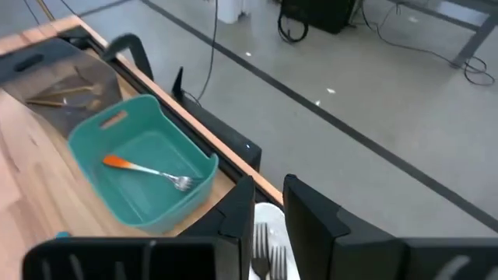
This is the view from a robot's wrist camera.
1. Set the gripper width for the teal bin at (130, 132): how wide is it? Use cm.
Around 14.8 centimetres, I'd say.
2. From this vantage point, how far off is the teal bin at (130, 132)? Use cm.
43.7 centimetres or so.
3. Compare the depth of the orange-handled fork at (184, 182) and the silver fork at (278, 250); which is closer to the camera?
The silver fork sits closer.
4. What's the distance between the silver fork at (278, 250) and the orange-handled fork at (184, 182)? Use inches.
My estimate is 6.8 inches.
